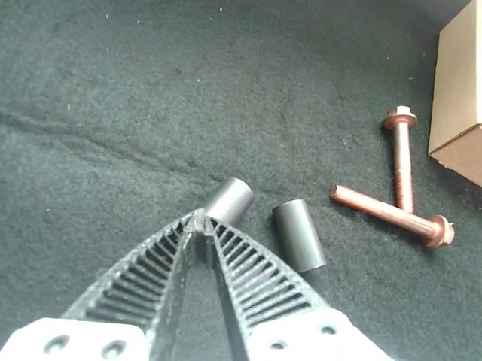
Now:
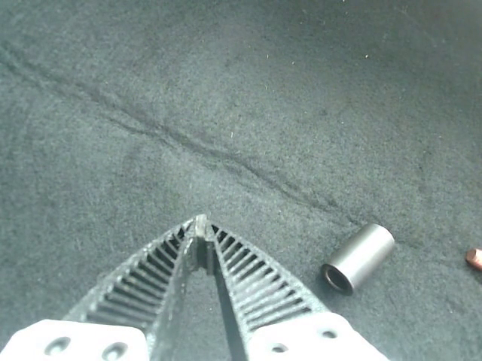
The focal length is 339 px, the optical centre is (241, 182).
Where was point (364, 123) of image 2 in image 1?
[221, 79]
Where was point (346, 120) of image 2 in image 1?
[203, 77]
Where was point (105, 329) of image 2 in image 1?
on the gripper
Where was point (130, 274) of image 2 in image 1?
on the gripper
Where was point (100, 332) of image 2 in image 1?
on the gripper
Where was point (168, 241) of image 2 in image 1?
on the gripper
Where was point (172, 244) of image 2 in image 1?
on the gripper
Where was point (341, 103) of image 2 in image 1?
[196, 60]
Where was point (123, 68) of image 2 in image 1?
out of view
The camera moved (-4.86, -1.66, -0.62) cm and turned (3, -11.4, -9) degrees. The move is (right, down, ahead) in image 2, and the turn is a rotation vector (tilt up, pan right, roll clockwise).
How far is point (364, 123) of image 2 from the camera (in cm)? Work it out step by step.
Match in image 1: (221, 79)
Lens distortion: small
With the camera's turn undone = (221, 79) rotated by (-3, 11.4, 9) degrees = (303, 100)
Parallax in x = 303 - 364 = -61 px
Pixels from centre = 303 - 241 = 62 px
Depth = (focal length * move right - pixels from centre * move ahead) / parallax = (339 * (-4.86) - 62 * (-0.62)) / (-61) = (-1647.54 - (-38.44)) / (-61) = -1609.1 / (-61) = 26.4 cm
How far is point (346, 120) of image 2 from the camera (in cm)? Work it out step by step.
Match in image 1: (203, 77)
Lens distortion: small
With the camera's turn undone = (203, 77) rotated by (-3, 11.4, 9) degrees = (286, 97)
Parallax in x = 286 - 346 = -60 px
Pixels from centre = 286 - 241 = 45 px
Depth = (focal length * move right - pixels from centre * move ahead) / parallax = (339 * (-4.86) - 45 * (-0.62)) / (-60) = (-1647.54 - (-27.9)) / (-60) = -1619.64 / (-60) = 27.0 cm
